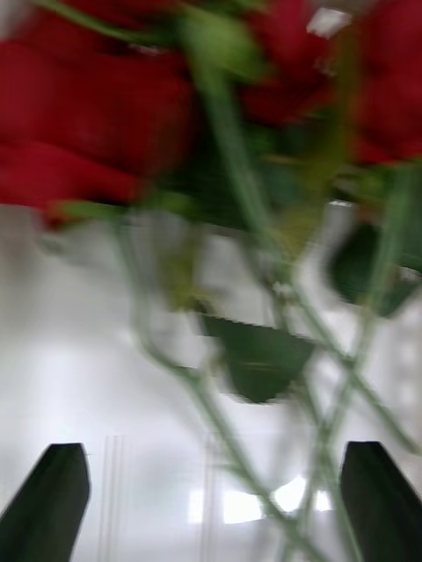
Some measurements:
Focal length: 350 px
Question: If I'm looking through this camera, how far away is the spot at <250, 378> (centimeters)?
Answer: 11.4 cm

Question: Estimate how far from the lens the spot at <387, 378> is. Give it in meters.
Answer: 0.203 m

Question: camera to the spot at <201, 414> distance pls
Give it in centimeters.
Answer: 17.5 cm

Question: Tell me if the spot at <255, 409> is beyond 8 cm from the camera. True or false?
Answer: true

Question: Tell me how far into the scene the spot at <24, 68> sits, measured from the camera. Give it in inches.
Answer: 3.9 in

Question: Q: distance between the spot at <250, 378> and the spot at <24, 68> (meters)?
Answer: 0.116 m

